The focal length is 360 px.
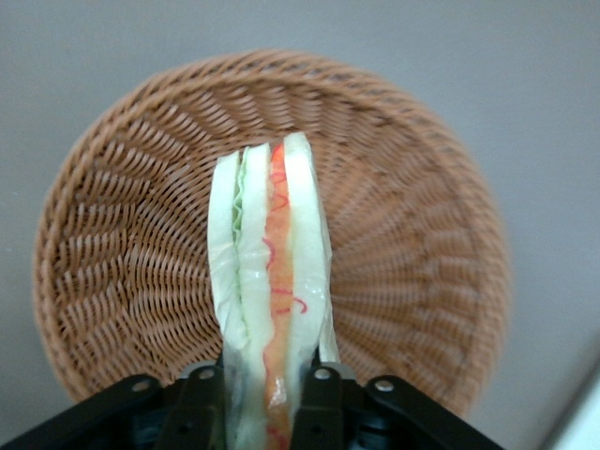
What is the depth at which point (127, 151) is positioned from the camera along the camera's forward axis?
0.224 meters

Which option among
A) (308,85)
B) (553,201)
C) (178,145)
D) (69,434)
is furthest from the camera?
(553,201)

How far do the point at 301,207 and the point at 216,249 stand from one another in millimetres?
38

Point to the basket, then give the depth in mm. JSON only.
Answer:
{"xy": [121, 233], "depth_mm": 258}

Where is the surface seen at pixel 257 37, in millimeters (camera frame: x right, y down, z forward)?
(-31, -134, 252)

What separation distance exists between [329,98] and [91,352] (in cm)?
23.0

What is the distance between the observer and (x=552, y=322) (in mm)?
283

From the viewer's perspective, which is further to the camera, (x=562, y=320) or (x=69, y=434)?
(x=562, y=320)

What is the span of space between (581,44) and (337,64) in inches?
7.32

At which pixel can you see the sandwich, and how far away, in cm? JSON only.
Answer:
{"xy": [271, 281], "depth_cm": 13.6}

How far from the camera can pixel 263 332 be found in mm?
130

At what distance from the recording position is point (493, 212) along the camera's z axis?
0.685 ft

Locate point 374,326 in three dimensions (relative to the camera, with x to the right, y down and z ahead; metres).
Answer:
(0.054, 0.072, 0.271)

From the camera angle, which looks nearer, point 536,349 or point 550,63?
point 550,63

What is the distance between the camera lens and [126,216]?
0.253 meters

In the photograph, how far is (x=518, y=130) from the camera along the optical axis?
26.1 cm

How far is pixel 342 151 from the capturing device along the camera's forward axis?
0.822 feet

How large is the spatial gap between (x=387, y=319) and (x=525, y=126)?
17.2 cm

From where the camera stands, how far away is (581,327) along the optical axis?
28.4 centimetres
